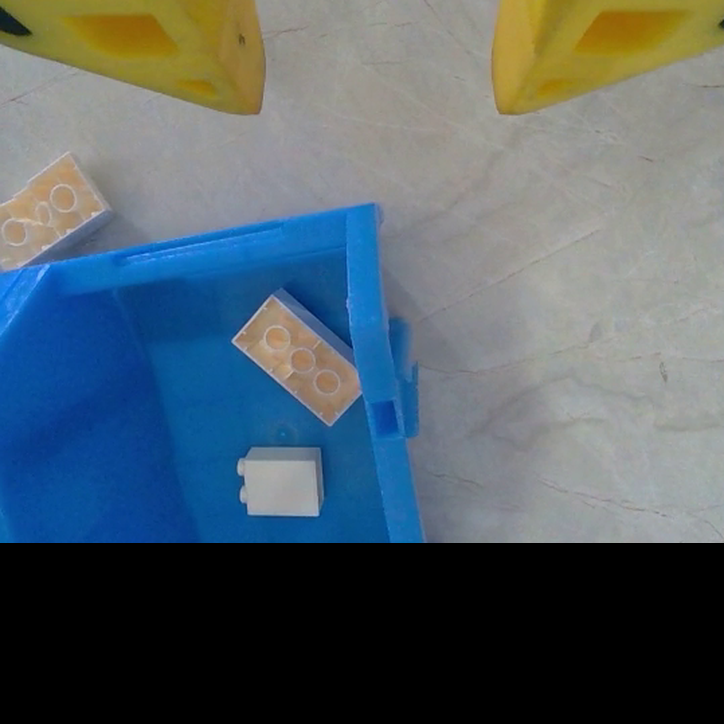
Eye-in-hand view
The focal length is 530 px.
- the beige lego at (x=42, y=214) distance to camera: 0.262 m
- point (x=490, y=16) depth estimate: 0.248 m
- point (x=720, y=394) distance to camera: 0.261 m
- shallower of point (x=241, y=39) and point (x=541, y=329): Point (x=241, y=39)
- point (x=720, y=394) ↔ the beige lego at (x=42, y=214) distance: 0.353 m
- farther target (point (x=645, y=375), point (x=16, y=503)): Point (x=645, y=375)
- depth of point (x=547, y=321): 0.265 m
